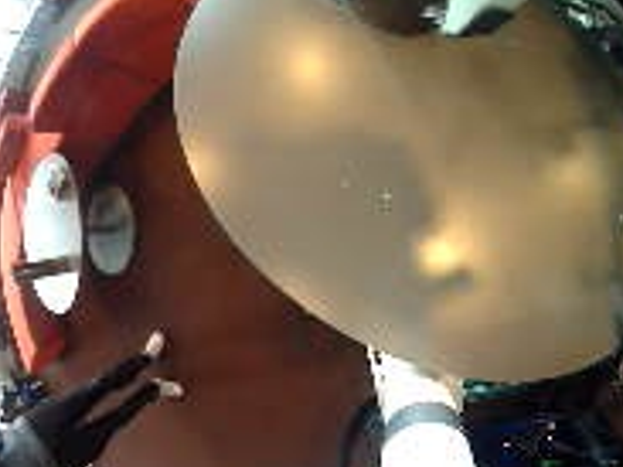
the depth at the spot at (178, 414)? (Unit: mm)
The spot at (178, 414) sits about 1267 mm away.
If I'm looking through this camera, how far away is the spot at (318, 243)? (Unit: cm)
Around 30.5 cm.
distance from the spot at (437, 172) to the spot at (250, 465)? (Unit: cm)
I get 180.7 cm.
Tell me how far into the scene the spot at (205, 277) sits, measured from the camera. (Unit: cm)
122.4 cm, roughly.
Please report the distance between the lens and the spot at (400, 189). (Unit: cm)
28.5 cm.
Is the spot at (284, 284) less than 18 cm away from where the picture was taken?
no
